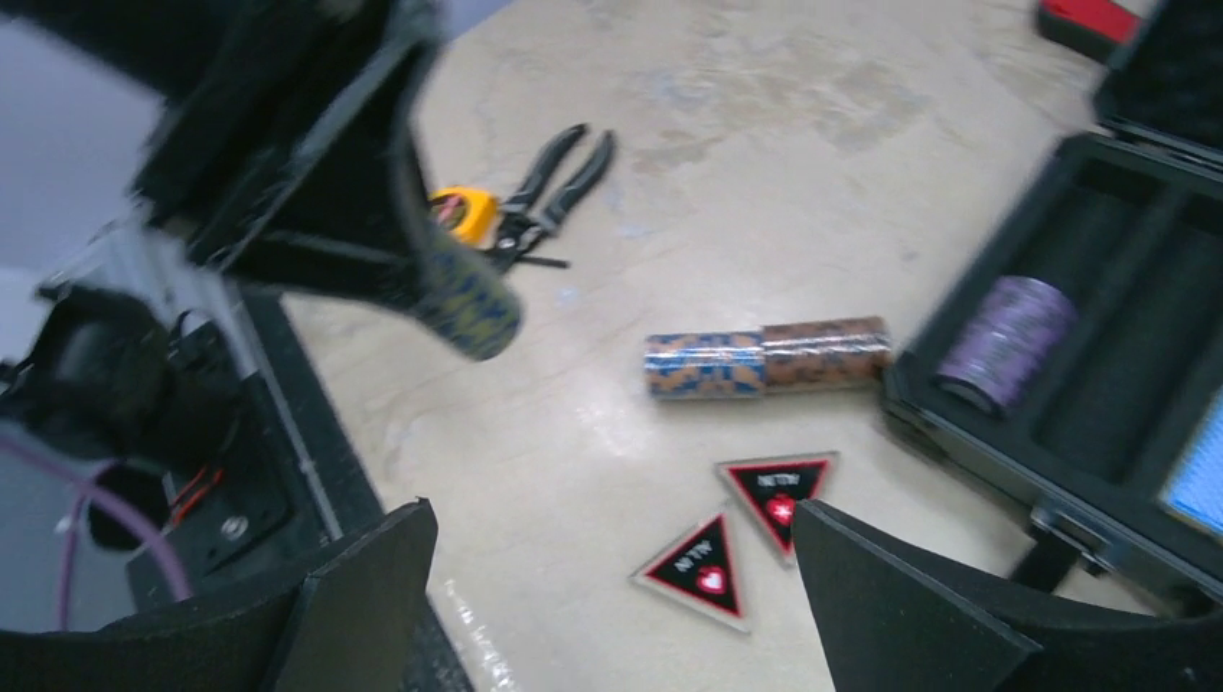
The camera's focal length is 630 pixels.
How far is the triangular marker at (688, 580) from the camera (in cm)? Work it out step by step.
Physical size ~ 4.9 cm
Edge pixels: (649, 589), (736, 571)
Apparent size = sqrt((736 - 649)**2 + (589 - 571)**2) = 89 px
Distance from the camera = focal length * physical size / apparent size = 630 * 4.9 / 89 = 34.7 cm
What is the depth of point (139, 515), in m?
0.427
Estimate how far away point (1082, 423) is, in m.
0.308
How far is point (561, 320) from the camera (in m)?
0.443
